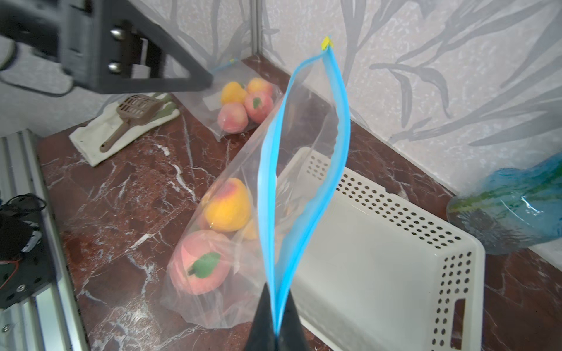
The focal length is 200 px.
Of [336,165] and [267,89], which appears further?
[267,89]

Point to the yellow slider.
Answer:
[327, 44]

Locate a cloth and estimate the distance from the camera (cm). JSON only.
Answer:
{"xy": [90, 142], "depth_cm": 48.5}

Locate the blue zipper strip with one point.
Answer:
(334, 136)

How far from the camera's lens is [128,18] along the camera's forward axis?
5.37 inches

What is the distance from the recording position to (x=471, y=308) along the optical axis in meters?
0.276

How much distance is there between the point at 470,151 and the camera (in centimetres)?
43.7

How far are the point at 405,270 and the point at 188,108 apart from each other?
2.104ft

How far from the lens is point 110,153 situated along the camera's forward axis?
18.63 inches

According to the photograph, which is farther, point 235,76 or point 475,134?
point 235,76

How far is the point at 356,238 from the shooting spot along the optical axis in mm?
395

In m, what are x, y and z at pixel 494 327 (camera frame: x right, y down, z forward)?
(0.374, 0.237, 0.334)

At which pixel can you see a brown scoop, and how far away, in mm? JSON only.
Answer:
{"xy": [134, 109], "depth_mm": 522}

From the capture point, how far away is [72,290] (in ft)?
1.088

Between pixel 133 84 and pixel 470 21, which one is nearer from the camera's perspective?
pixel 133 84

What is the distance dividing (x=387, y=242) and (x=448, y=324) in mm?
134

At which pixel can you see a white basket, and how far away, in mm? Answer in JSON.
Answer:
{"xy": [380, 259], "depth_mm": 376}

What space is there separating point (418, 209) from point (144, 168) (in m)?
0.575

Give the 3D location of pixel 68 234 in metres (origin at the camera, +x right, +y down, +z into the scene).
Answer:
(-0.394, 0.102, 0.377)

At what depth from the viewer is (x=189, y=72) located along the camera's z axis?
0.542ft

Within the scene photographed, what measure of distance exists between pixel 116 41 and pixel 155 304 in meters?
0.352

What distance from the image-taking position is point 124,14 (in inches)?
5.30
